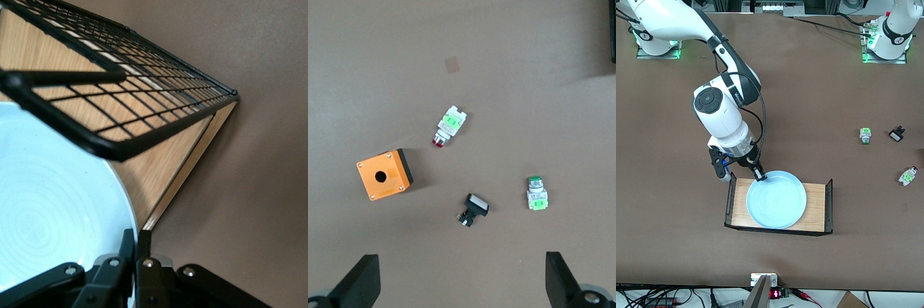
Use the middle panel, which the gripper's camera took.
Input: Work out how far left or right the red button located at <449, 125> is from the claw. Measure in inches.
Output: 2.1 in left or so.
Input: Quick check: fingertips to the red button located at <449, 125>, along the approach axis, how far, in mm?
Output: Still 383 mm.
